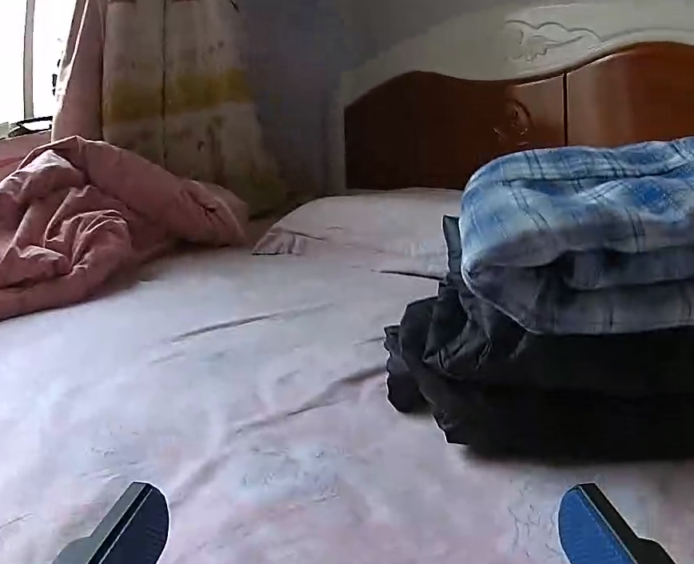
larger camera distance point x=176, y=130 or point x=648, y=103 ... point x=176, y=130
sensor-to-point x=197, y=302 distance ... 63.5 cm
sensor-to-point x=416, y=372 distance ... 27.5 cm
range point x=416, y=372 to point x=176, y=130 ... 119.4 cm
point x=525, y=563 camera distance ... 16.8 cm
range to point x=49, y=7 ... 116.6 cm
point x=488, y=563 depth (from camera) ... 17.2 cm
